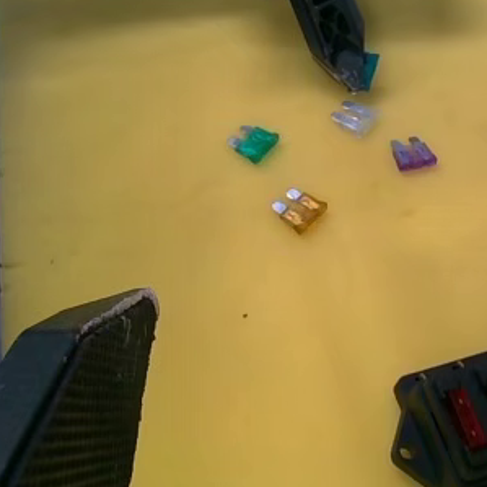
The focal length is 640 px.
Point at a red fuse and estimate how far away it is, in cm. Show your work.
Pixel: (465, 417)
Edges: (454, 390), (479, 449)
Apparent size = sqrt((479 - 454)**2 + (449 - 390)**2) = 64 px
Physical size ~ 1.9 cm
Distance = focal length * physical size / apparent size = 640 * 1.9 / 64 = 19.0 cm
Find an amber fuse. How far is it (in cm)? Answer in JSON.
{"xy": [298, 209], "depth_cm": 27.5}
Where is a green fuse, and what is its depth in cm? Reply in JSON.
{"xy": [256, 144], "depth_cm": 29.3}
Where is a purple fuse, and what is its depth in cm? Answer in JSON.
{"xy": [411, 157], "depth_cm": 29.9}
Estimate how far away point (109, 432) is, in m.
0.081
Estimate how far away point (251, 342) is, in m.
0.242
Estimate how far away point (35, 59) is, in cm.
31.5
